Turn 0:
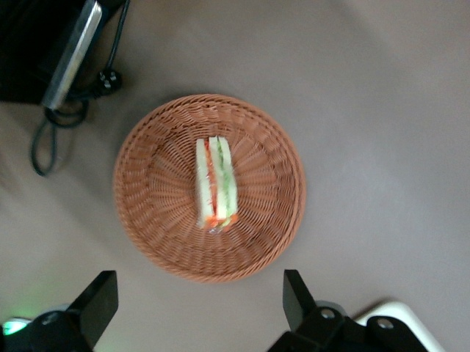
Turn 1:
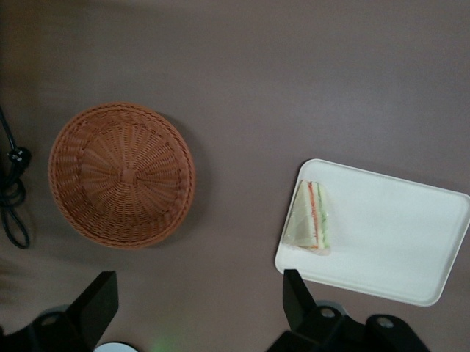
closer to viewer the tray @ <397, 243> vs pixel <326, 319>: Pixel <326, 319>
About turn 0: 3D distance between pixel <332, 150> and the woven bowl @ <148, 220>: 322 mm
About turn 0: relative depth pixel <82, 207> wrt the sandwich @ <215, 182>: 121 mm
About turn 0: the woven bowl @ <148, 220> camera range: 473 mm
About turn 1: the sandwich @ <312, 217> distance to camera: 611 mm
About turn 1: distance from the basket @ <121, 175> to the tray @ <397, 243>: 611 mm
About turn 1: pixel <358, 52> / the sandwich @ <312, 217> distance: 346 mm
